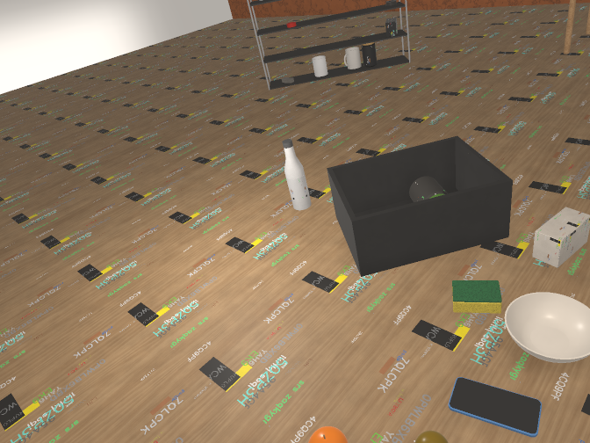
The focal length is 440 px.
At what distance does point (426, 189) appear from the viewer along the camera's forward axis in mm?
1207

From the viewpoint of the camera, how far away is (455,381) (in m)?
0.793

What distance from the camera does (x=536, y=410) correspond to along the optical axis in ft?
2.340

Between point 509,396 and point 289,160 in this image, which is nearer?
point 509,396

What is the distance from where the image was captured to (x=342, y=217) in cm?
117.2

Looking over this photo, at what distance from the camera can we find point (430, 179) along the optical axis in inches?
48.94

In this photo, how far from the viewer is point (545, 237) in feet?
3.163

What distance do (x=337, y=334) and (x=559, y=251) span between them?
535mm

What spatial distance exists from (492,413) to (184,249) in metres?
0.973

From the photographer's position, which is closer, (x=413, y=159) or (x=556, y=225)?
(x=556, y=225)

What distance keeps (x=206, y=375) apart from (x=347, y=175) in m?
0.656

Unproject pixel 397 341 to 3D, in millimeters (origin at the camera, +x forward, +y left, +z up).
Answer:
(908, -215, -252)

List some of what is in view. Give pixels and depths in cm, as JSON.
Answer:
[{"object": "sponge", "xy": [477, 296], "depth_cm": 90.9}, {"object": "bottle", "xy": [296, 177], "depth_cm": 136.6}, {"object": "bowl", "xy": [553, 327], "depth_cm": 84.2}, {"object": "box", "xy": [561, 236], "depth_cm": 94.4}]

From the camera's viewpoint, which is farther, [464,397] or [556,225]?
[556,225]

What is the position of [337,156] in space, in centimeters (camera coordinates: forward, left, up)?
(170.5, -16.7, 25.3)

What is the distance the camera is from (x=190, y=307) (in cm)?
114.8

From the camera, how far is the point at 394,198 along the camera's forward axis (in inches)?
52.41

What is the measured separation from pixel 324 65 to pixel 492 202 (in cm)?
186.1
